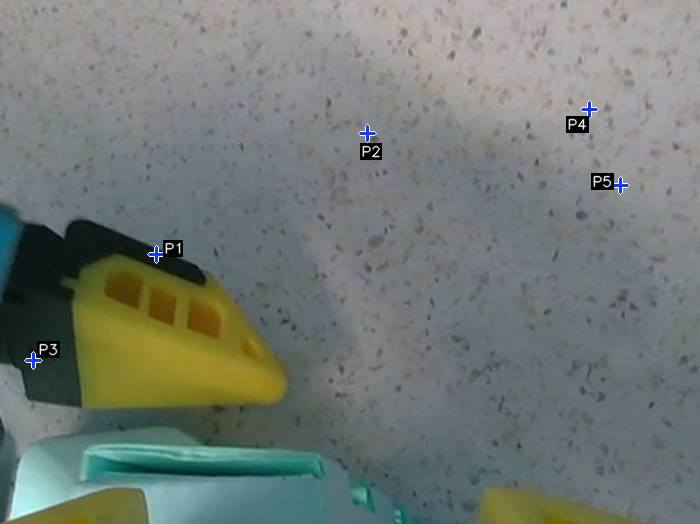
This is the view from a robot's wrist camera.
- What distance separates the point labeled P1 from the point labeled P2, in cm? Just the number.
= 9.5
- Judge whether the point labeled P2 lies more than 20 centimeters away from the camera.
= Yes
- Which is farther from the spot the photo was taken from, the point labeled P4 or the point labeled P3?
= point labeled P4
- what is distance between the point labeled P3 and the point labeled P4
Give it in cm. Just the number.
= 18.1
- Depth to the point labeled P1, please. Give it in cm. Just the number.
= 18.7
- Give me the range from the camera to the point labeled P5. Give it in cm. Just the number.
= 21.2
